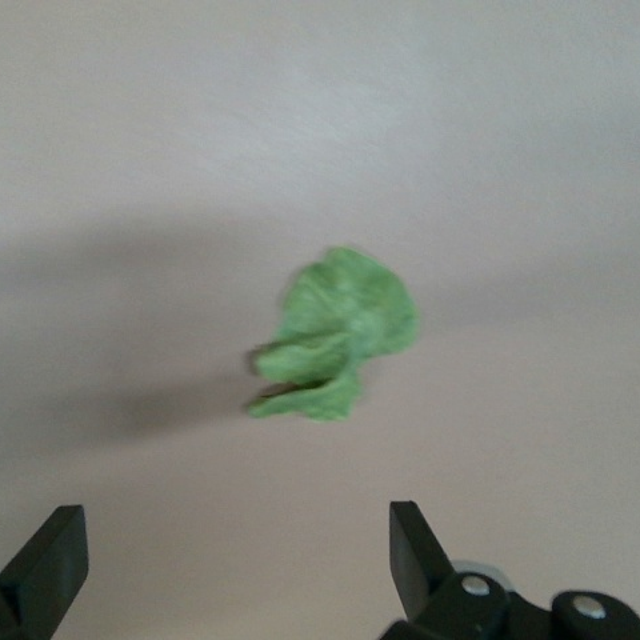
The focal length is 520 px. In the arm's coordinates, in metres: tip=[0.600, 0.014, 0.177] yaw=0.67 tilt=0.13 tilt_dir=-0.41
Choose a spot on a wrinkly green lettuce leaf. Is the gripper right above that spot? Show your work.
Wrinkly green lettuce leaf: at (348, 312)
Going straight down, the gripper lands at: (237, 353)
Gap right in the picture: about 0.069 m
Gap up in the picture: about 0.028 m
Picture right, in the arm's axes = (cos(yaw), sin(yaw)) = (cos(0.67), sin(0.67)) = (0.784, 0.621)
Picture up, in the arm's axes = (-sin(yaw), cos(yaw)) = (-0.621, 0.784)
Move = gap right * picture right + gap up * picture up = 0.069 * (0.784, 0.621) + 0.028 * (-0.621, 0.784) = (0.037, 0.065) m
Target = tip + move = (0.600, 0.014) + (0.037, 0.065) = (0.637, 0.079) m
Length of the move = sqrt(0.037^2 + 0.065^2) = 0.075 m
Lined up (within 0.02 m)? 0.075 >= 0.02, so no
